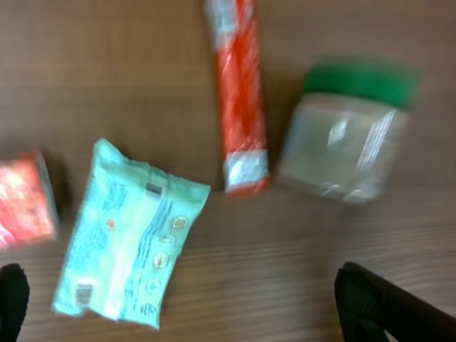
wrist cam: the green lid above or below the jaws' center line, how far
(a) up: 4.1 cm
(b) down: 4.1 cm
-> (a) up: 4.1 cm
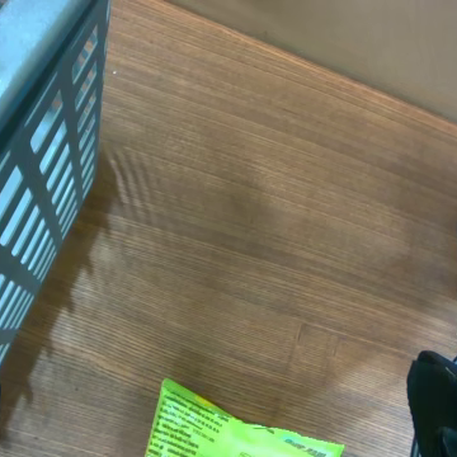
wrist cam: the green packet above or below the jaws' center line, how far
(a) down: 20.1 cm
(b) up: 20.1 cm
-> (a) down: 20.1 cm
